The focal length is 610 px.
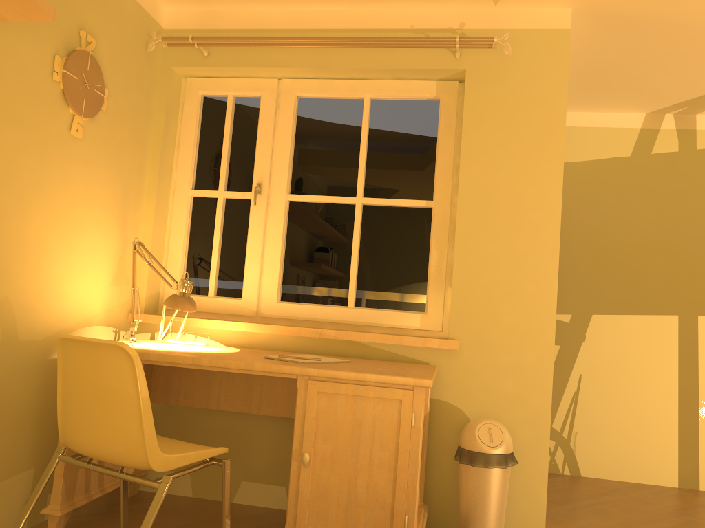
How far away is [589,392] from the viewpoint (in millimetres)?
3951

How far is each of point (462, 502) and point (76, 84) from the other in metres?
2.27

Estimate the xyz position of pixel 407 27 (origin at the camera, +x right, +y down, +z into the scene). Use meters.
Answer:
(0.27, -1.14, 2.93)

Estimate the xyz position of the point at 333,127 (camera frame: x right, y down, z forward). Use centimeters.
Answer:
(-10, -69, 310)

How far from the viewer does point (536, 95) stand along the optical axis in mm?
2795

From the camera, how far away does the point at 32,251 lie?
227 centimetres

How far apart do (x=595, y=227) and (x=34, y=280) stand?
3.32 m

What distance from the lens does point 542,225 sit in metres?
2.74

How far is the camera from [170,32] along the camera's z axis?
3.13 m

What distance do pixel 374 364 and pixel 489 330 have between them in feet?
1.86

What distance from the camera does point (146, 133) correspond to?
303 cm

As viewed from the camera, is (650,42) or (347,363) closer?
(347,363)

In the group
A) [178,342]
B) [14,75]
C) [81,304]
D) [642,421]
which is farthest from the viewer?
[642,421]

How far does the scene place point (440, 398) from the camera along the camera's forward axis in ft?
8.98

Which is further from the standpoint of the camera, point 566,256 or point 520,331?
point 566,256

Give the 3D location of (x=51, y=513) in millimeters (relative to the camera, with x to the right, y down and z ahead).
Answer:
(-1101, 915, 2237)

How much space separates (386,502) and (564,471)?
230 cm

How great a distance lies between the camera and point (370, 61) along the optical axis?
116 inches

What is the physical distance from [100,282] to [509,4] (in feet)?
7.39

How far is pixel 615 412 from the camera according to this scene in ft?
12.8

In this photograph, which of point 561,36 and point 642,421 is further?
point 642,421

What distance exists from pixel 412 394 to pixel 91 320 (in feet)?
4.86

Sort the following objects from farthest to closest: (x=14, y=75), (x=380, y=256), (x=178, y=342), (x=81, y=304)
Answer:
(x=380, y=256) → (x=178, y=342) → (x=81, y=304) → (x=14, y=75)
